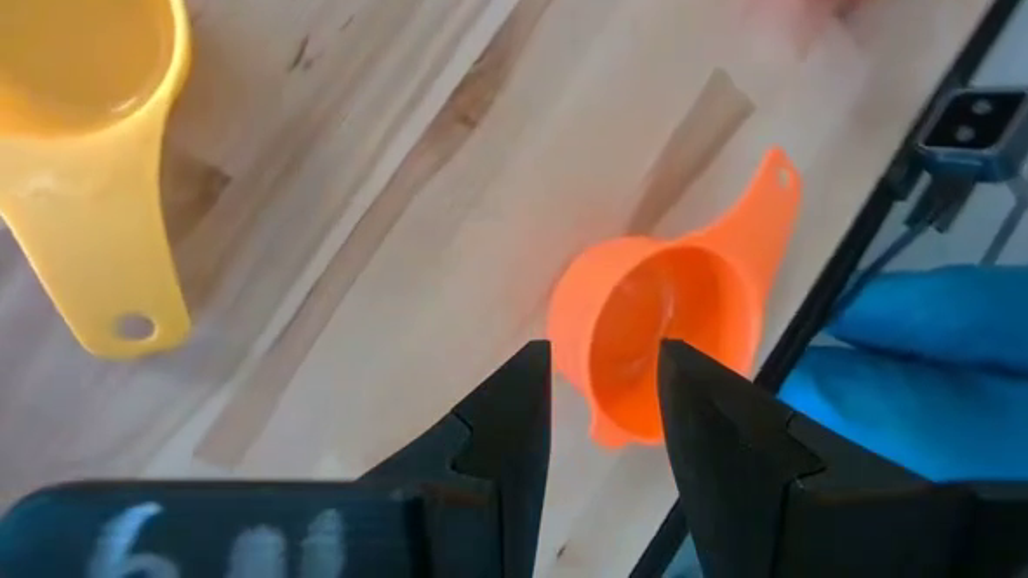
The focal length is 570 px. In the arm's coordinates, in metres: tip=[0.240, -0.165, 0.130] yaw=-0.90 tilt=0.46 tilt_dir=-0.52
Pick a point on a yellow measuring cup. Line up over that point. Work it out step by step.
Yellow measuring cup: pixel (94, 21)
Going straight down, the gripper lands at: (442, 259)
Offset right in the image ≈ -0.109 m
Offset up in the image ≈ 0.085 m
Image right, in the arm's axes = (cos(yaw), sin(yaw)) = (cos(-0.90), sin(-0.90)) = (0.622, -0.783)
Image up, in the arm's axes = (-sin(yaw), cos(yaw)) = (0.783, 0.622)
Move = offset right * image right + offset up * image up = -0.109 * (0.622, -0.783) + 0.085 * (0.783, 0.622) = (-0.001, 0.138) m
New position = tip + move = (0.240, -0.165) + (-0.001, 0.138) = (0.239, -0.027) m
Length of the move = sqrt((-0.001)^2 + 0.138^2) = 0.138 m
Already lined up (within 0.02 m)? 0.138 >= 0.02, so no
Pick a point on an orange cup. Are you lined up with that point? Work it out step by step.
Orange cup: pixel (647, 289)
Going straight down, the gripper lands at: (442, 259)
Offset right in the image ≈ 0.096 m
Offset up in the image ≈ -0.021 m
Image right, in the arm's axes = (cos(yaw), sin(yaw)) = (cos(-0.90), sin(-0.90)) = (0.622, -0.783)
Image up, in the arm's axes = (-sin(yaw), cos(yaw)) = (0.783, 0.622)
Move = offset right * image right + offset up * image up = 0.096 * (0.622, -0.783) + (-0.021) * (0.783, 0.622) = (0.043, -0.088) m
New position = tip + move = (0.240, -0.165) + (0.043, -0.088) = (0.283, -0.253) m
Length of the move = sqrt(0.043^2 + (-0.088)^2) = 0.098 m
Lined up (within 0.02 m)? 0.098 >= 0.02, so no
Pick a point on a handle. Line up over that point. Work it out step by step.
Handle: pixel (79, 202)
Going straight down, the gripper lands at: (442, 259)
Offset right in the image ≈ -0.110 m
Offset up in the image ≈ 0.030 m
Image right, in the arm's axes = (cos(yaw), sin(yaw)) = (cos(-0.90), sin(-0.90)) = (0.622, -0.783)
Image up, in the arm's axes = (-sin(yaw), cos(yaw)) = (0.783, 0.622)
Move = offset right * image right + offset up * image up = -0.110 * (0.622, -0.783) + 0.030 * (0.783, 0.622) = (-0.045, 0.105) m
New position = tip + move = (0.240, -0.165) + (-0.045, 0.105) = (0.195, -0.060) m
Length of the move = sqrt((-0.045)^2 + 0.105^2) = 0.114 m
Already lined up (within 0.02 m)? 0.114 >= 0.02, so no
